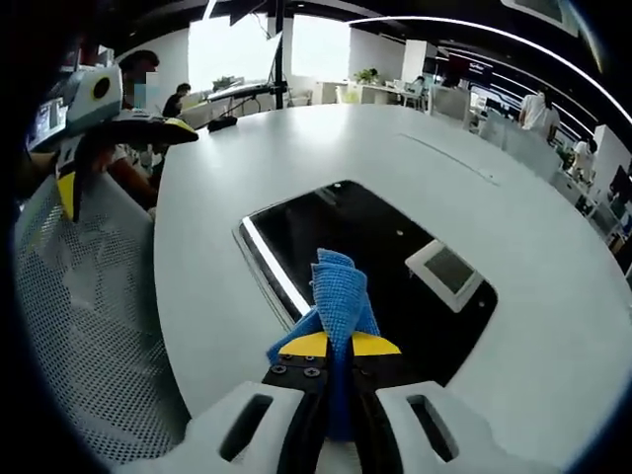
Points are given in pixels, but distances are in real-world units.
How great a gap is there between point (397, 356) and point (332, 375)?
3.0 centimetres

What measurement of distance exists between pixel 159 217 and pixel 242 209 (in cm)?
13.6

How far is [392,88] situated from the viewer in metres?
3.02

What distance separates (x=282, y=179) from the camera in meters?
0.27

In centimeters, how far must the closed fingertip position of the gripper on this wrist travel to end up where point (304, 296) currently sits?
3.8

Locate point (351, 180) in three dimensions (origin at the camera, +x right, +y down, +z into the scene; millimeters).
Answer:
(31, -80, 268)

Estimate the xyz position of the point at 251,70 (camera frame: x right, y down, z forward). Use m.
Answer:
(-1.406, -3.125, 2.684)

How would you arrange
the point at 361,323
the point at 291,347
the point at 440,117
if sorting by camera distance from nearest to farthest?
1. the point at 291,347
2. the point at 361,323
3. the point at 440,117

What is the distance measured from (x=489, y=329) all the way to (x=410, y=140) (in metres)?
0.47

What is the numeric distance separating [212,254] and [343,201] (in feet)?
0.49

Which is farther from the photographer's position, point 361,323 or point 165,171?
point 165,171

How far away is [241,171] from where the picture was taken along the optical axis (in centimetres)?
29.4

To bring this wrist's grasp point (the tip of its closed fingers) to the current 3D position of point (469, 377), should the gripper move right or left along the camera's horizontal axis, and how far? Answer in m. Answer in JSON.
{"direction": "right", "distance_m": 0.092}

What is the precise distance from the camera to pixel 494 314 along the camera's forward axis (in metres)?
0.13

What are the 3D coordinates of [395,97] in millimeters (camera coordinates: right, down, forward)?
(1315, -2772, 3185)

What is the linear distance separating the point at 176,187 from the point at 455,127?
110.3 cm

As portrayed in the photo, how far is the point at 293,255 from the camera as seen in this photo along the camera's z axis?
0.18m

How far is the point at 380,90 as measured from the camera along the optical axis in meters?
3.04

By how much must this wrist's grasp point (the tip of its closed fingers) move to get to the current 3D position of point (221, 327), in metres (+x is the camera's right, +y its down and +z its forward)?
(-0.090, 0.010, 0.003)

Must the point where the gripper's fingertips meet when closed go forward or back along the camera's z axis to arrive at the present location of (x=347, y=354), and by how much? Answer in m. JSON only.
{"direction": "back", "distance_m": 0.041}

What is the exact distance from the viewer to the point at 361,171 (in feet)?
0.97

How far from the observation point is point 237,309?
142mm

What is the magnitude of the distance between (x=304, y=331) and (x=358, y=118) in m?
0.67

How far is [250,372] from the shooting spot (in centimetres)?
11.0

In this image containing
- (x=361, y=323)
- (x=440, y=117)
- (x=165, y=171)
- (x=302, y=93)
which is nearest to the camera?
(x=361, y=323)

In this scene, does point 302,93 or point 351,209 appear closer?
point 351,209
